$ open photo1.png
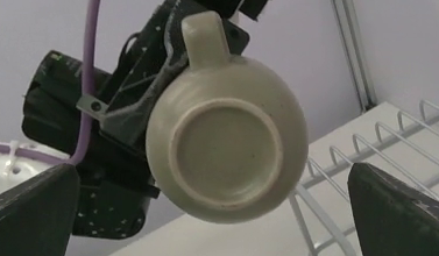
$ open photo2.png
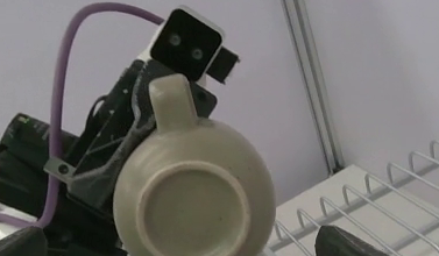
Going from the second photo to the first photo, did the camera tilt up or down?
Down.

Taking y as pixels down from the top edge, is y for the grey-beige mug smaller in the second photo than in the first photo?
No.

